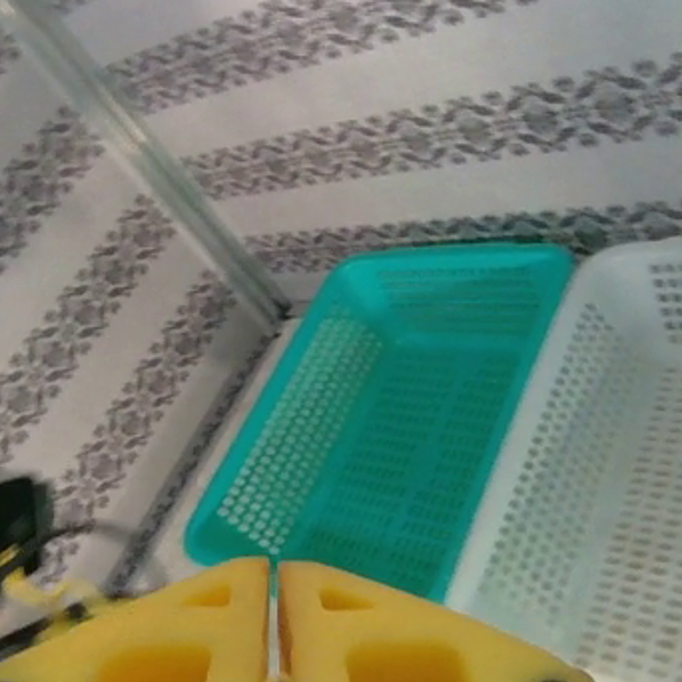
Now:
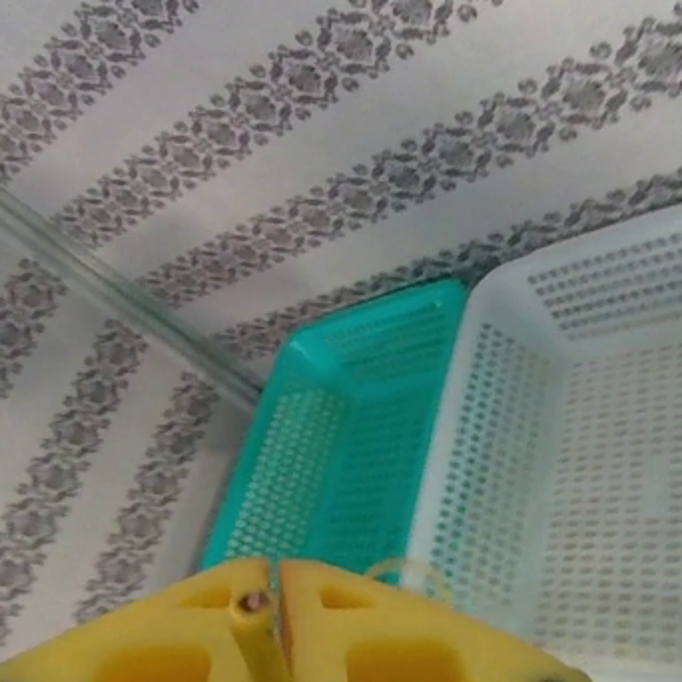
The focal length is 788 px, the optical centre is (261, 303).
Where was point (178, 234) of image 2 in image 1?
[247, 120]
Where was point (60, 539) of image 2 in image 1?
[46, 421]
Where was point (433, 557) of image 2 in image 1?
[496, 549]
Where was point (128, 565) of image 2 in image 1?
[110, 461]
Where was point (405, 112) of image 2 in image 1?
[579, 44]
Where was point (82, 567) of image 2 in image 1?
[63, 454]
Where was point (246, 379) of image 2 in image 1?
[267, 292]
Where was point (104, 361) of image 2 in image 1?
[127, 240]
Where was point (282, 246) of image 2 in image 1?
[363, 161]
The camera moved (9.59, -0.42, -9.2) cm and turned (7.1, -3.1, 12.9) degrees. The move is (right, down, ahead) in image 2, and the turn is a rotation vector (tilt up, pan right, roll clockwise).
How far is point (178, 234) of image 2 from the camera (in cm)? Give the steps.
In image 1: (247, 120)
Lens distortion: small
Corrected for the turn = (247, 120) rotated by (-7.1, 3.1, -12.9) degrees = (260, 223)
Disparity in x = 260 - 178 = 82 px
Pixels from centre = 260 - 261 = -1 px
Depth = (focal length · move right - pixels from centre · move ahead) / disparity = (788 · 9.59 - (-1) · (-9.2)) / 82 = (7556.92 - 9.2) / 82 = 7547.72 / 82 = 92.0 cm
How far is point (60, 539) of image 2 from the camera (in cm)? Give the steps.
In image 1: (46, 421)
Lens distortion: small
Corrected for the turn = (46, 421) rotated by (-7.1, 3.1, -12.9) degrees = (128, 562)
Disparity in x = 128 - 60 = 68 px
Pixels from centre = 128 - 261 = -133 px
Depth = (focal length · move right - pixels from centre · move ahead) / disparity = (788 · 9.59 - (-133) · (-9.2)) / 68 = (7556.92 - 1223.6) / 68 = 6333.32 / 68 = 93.1 cm
